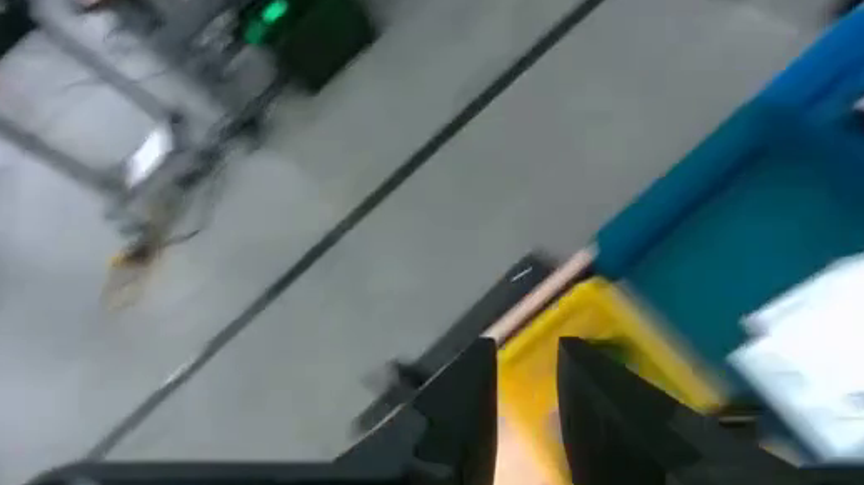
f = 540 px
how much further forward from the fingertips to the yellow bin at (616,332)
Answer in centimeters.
28.4 centimeters
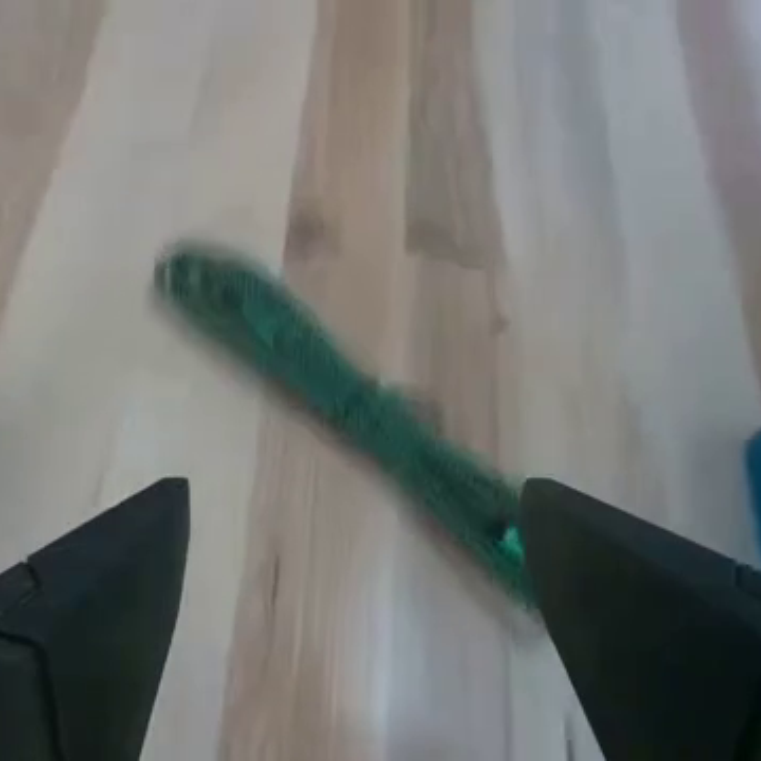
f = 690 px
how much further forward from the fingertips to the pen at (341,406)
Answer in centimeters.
9.9 centimeters
